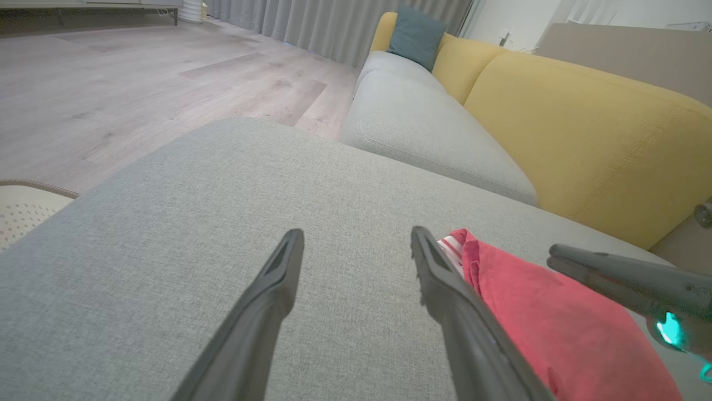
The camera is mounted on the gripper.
Point (261, 107) sits 146.8 cm from the camera.
The garment located at (534, 312) appears at a camera distance of 23.1 cm.
From the viewpoint, point (425, 133) is farther than point (130, 297) by approximately 54.4 cm.
Point (365, 255) appears at a camera distance of 27.3 cm.
The camera sees point (57, 322) at a depth of 16.3 cm.
The 3D distance between the garment located at (534, 312) and point (365, 255) comes to 15.7 cm.
The 3D distance between point (261, 107) and point (57, 322) comes to 148.7 cm.
In this image, the depth of point (351, 52) is roughly 339.5 cm.
